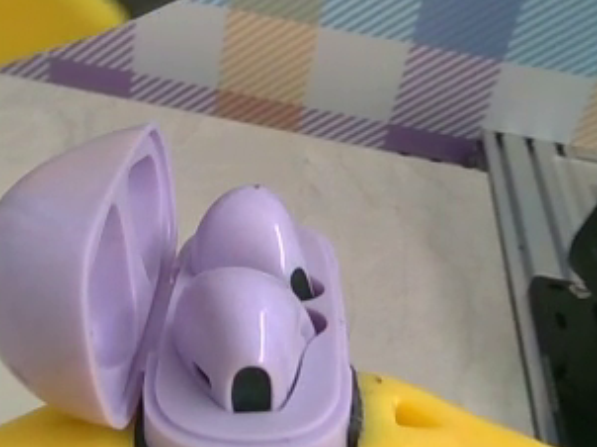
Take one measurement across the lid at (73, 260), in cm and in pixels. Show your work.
Actual size ≈ 2.6 cm
Endpoints: (39, 396), (106, 137)
Size in pixels = √((106 - 39)² + (396 - 137)²) = 268 px
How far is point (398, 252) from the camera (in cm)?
58.7
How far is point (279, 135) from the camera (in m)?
0.702
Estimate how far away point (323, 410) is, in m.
0.068
